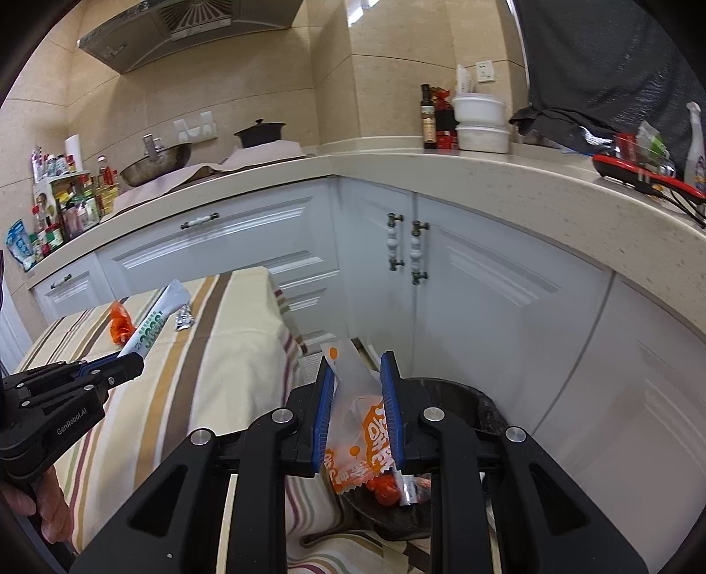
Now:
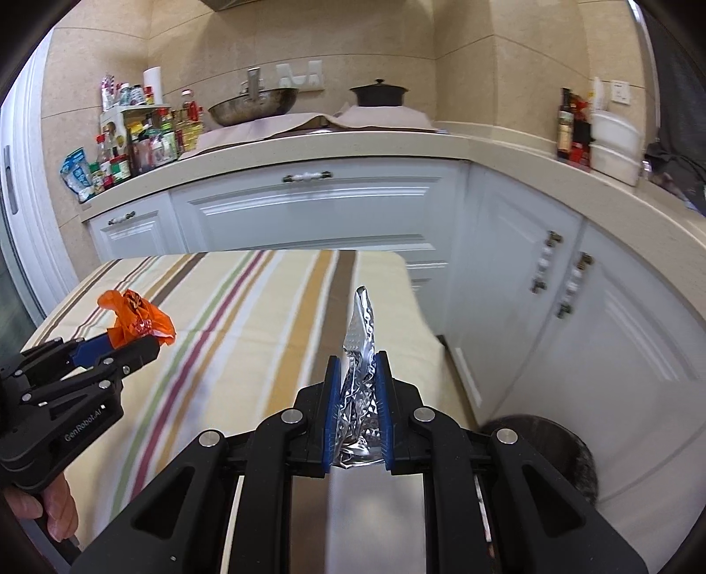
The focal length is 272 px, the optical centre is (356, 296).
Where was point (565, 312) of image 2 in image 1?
[421, 278]
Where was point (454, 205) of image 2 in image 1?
[331, 218]
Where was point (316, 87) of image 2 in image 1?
[210, 136]
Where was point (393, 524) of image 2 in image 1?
hidden
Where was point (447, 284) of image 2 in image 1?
[344, 289]
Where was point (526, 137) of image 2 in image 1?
[392, 140]
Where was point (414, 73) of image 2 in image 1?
[296, 105]
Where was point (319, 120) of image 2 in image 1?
[206, 169]
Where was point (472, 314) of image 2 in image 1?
[369, 309]
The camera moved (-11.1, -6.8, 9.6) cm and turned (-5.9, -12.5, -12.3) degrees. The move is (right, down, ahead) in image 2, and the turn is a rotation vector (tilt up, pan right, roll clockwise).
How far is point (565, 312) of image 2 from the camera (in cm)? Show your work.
Match in image 1: (421, 278)
Lens distortion: too large to triangulate
Depth by eye ≈ 34.3 cm
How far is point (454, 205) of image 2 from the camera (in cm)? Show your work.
Match in image 1: (331, 218)
Lens distortion: too large to triangulate
Depth by eye ≈ 68.1 cm
